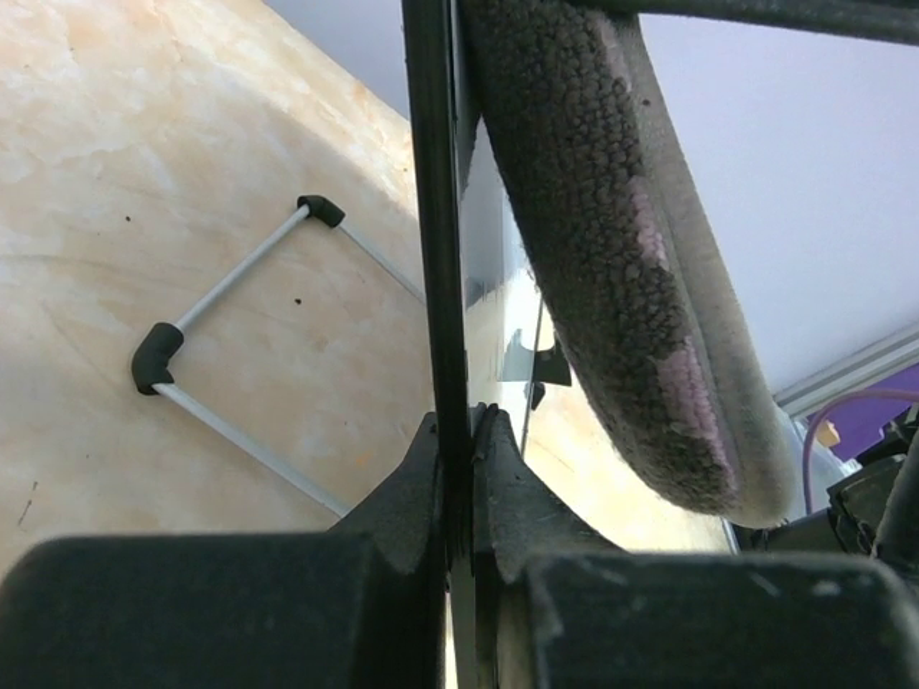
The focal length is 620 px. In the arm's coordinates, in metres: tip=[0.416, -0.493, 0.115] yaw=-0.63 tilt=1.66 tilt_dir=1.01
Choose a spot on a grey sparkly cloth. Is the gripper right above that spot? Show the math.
Grey sparkly cloth: at (612, 221)
Spot straight below the gripper: (277, 569)
Gap right in the picture ≈ -0.030 m (as if seen from straight overhead; perspective puts the point's pixel right of the landing spot)
Gap up in the picture ≈ -0.023 m (as if seen from straight overhead; perspective puts the point's pixel above the landing spot)
Picture right, in the arm's axes = (cos(yaw), sin(yaw)) = (cos(-0.63), sin(-0.63)) = (0.808, -0.589)
Picture up, in the arm's axes = (-sin(yaw), cos(yaw)) = (0.589, 0.808)
Move = gap right * picture right + gap up * picture up = -0.030 * (0.808, -0.589) + (-0.023) * (0.589, 0.808) = (-0.038, -0.001) m
New position = tip + move = (0.416, -0.493) + (-0.038, -0.001) = (0.378, -0.494) m
Length of the move = sqrt((-0.038)^2 + (-0.001)^2) = 0.038 m
Lined up (within 0.02 m)? 0.038 >= 0.02, so no
